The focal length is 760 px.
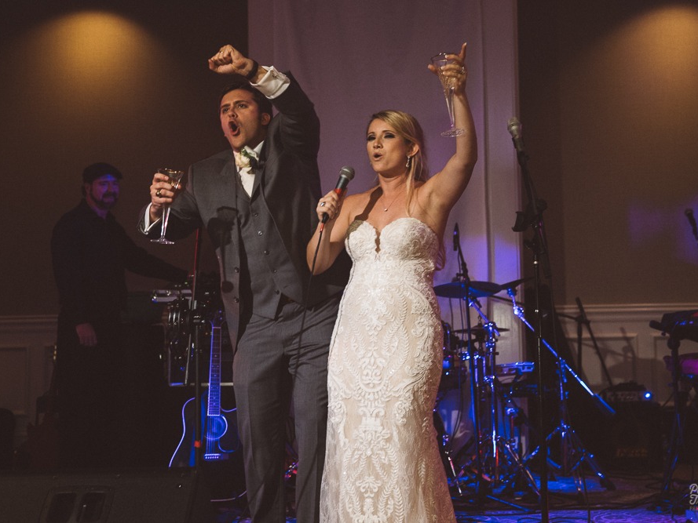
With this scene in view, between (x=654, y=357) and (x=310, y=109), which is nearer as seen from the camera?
(x=310, y=109)

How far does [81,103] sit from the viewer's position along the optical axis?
6.50 m

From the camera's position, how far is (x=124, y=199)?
641cm

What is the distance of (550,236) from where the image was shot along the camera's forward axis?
6.42 m

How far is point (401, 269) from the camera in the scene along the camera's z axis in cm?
296

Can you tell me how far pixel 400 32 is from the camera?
569cm

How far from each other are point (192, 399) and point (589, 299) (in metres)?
3.44

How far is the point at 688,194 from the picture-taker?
6.43m

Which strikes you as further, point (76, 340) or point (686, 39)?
point (686, 39)

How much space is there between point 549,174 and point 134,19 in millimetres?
3808

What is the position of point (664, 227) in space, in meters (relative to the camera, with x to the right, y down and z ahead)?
(2.68, -0.29, 6.42)

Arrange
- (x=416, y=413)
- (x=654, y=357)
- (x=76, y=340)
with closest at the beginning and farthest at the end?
(x=416, y=413)
(x=76, y=340)
(x=654, y=357)

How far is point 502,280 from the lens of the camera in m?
5.47

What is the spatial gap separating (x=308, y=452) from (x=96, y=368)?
2547 millimetres

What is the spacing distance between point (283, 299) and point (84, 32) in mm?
4581

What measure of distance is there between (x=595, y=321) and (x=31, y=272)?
15.6 feet

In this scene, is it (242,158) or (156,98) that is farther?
(156,98)

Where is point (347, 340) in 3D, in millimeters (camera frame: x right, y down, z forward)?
(-6, 306, 2920)

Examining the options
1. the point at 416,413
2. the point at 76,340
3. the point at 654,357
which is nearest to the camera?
the point at 416,413

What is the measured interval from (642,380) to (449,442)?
2052mm

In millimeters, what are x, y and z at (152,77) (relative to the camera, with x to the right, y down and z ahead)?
(-1684, -1583, 6506)

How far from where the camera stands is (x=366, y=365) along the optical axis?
285 centimetres

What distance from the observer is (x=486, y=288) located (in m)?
4.68
